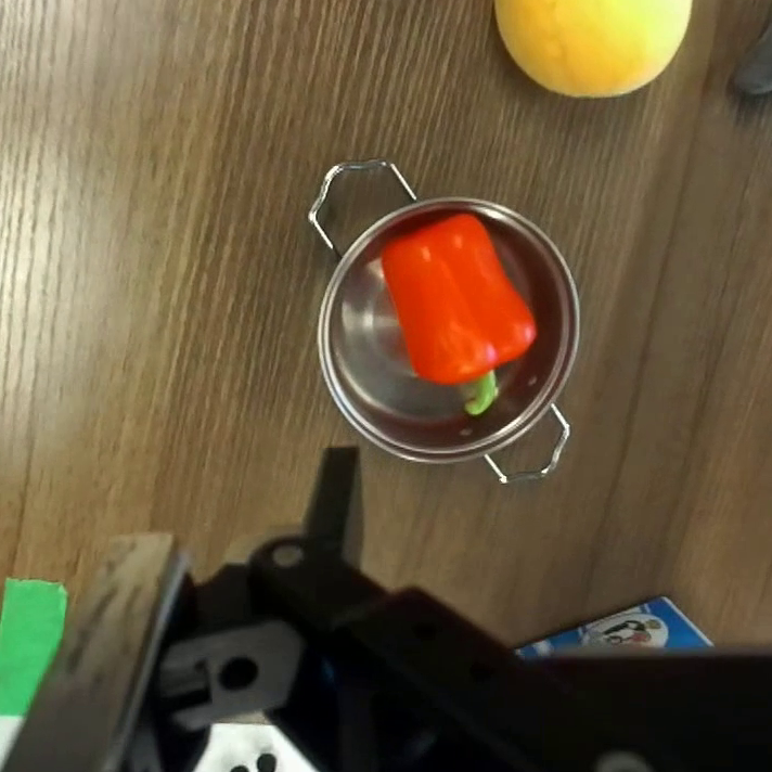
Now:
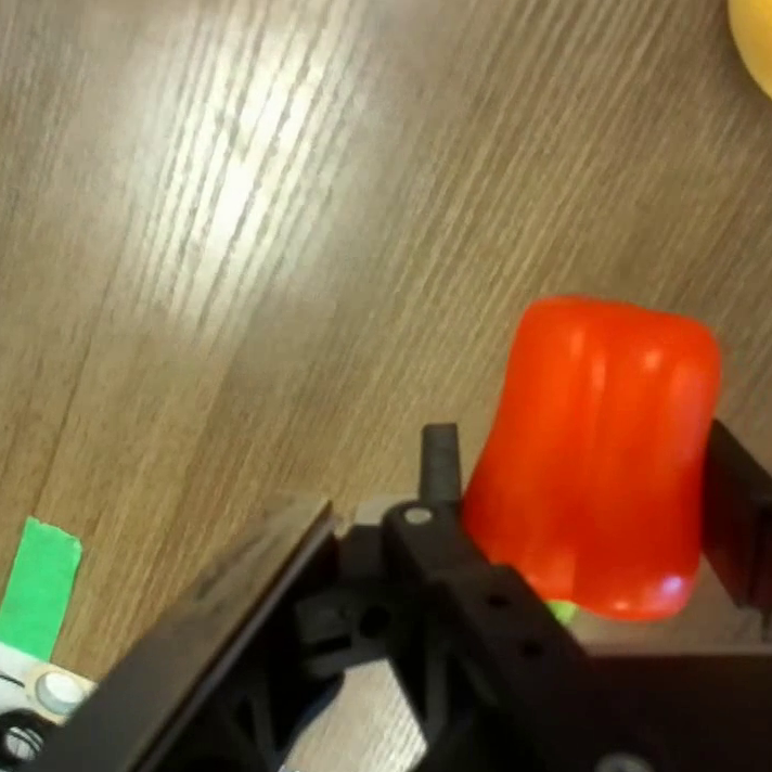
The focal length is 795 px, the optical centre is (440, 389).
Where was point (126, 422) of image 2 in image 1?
[88, 460]
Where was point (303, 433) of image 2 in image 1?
[251, 423]
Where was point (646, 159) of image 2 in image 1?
[466, 142]
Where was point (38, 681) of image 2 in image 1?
out of view
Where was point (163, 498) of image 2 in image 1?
[137, 519]
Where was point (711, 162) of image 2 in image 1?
[511, 135]
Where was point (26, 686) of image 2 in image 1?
out of view
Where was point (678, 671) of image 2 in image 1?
on the gripper
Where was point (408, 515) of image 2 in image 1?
on the gripper
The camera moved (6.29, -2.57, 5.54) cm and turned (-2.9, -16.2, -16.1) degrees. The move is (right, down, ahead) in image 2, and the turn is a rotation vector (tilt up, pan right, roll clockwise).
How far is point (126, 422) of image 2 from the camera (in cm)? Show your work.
Match in image 1: (88, 460)
Lens distortion: small
Without the rotation = (88, 460) rotated by (2.9, 16.2, 16.1) degrees = (330, 353)
Parallax in x = 330 - 126 = 204 px
Pixels from centre = 330 - 440 = -110 px
Depth = (focal length * move right - pixels from centre * move ahead) / parallax = (795 * 6.29 - (-110) * 5.54) / 204 = (5000.55 - (-609.4)) / 204 = 5609.95 / 204 = 27.5 cm
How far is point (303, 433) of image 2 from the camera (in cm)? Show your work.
Match in image 1: (251, 423)
Lens distortion: small
Without the rotation = (251, 423) rotated by (2.9, 16.2, 16.1) degrees = (480, 361)
Parallax in x = 480 - 303 = 177 px
Pixels from centre = 480 - 440 = 40 px
Depth = (focal length * move right - pixels from centre * move ahead) / parallax = (795 * 6.29 - 40 * 5.54) / 177 = (5000.55 - 221.6) / 177 = 4778.95 / 177 = 27.0 cm
